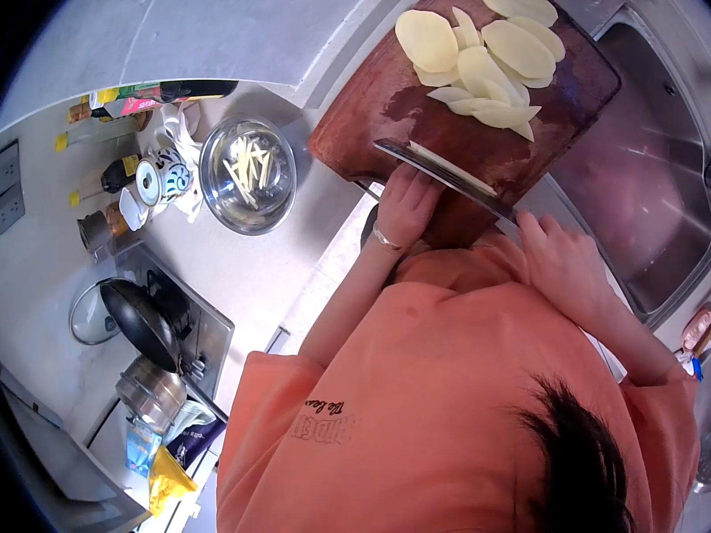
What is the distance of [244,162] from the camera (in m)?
0.399

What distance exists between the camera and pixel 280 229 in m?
0.457

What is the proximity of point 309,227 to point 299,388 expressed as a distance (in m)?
0.258

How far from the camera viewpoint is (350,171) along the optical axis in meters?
0.346

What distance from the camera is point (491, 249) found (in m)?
0.337

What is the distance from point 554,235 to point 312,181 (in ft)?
1.079

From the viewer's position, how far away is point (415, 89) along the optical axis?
27.2cm

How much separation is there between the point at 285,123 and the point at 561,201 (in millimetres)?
427

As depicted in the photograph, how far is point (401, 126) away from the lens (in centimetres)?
30.0

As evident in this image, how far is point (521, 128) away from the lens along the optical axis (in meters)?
0.250

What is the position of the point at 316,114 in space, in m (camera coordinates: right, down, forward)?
(-0.060, -0.214, 0.342)

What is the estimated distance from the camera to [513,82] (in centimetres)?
22.2

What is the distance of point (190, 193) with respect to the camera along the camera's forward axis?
0.468 m

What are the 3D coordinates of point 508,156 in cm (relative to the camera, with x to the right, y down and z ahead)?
(18.5, -13.8, 27.9)

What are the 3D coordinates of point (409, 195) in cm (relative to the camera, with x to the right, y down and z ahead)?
(5.7, -7.6, 28.0)

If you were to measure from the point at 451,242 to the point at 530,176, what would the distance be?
141mm
